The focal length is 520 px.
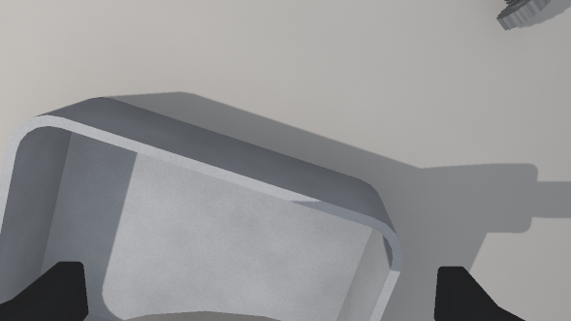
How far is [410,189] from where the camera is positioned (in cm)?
22.9

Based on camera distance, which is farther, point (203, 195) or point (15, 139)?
point (203, 195)

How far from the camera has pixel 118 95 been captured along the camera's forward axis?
223mm

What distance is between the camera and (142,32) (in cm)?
21.7

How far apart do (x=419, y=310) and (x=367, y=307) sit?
5.6 cm

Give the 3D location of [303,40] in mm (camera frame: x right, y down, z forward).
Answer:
(8, -50, 215)

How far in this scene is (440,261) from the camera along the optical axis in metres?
0.24

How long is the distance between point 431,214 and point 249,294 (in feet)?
0.30

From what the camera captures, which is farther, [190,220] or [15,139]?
[190,220]

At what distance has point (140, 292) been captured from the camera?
243 millimetres

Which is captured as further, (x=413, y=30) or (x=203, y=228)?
(x=203, y=228)

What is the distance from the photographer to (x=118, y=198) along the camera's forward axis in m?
0.23

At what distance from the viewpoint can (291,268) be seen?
23.7cm

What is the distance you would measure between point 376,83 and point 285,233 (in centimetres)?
7.7

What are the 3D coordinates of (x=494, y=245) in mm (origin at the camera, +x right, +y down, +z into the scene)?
(95, 39, 234)

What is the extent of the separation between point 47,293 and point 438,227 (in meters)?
0.17

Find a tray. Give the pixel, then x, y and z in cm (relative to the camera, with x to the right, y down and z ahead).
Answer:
[186, 223], at (-4.4, 2.8, 23.3)

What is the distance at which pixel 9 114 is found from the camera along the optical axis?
0.23m
